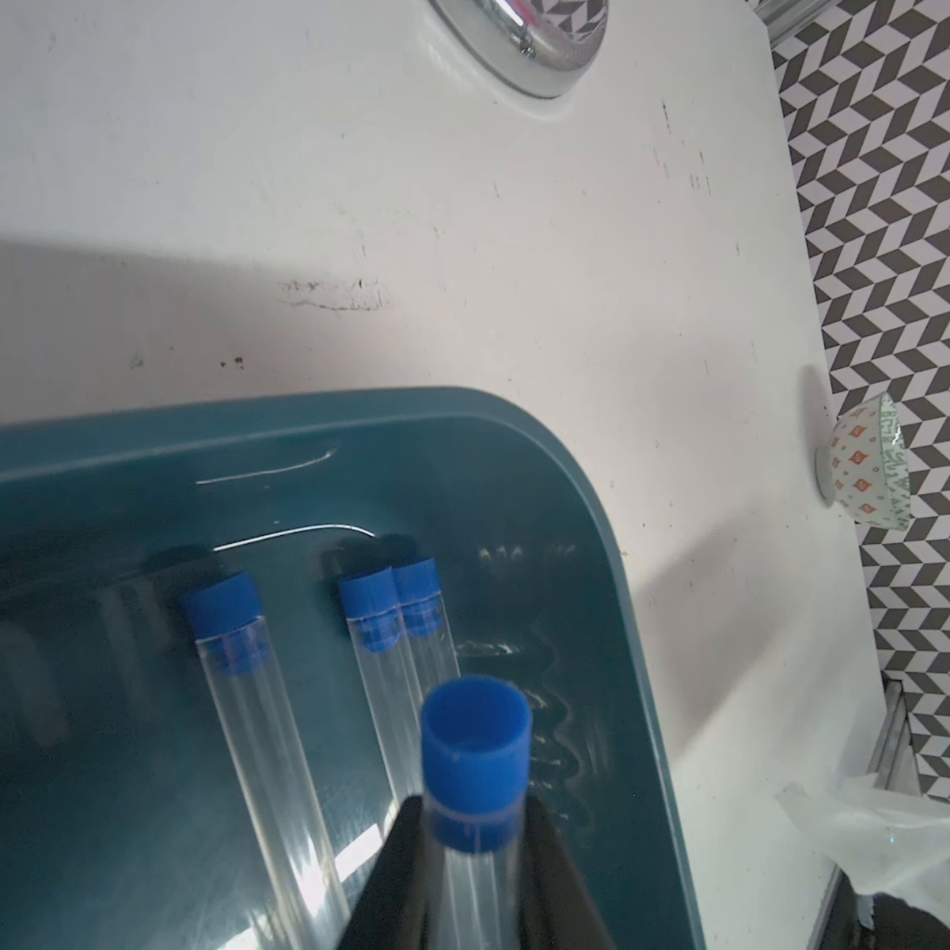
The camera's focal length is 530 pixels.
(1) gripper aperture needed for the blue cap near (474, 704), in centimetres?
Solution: Just about 1.4 cm.
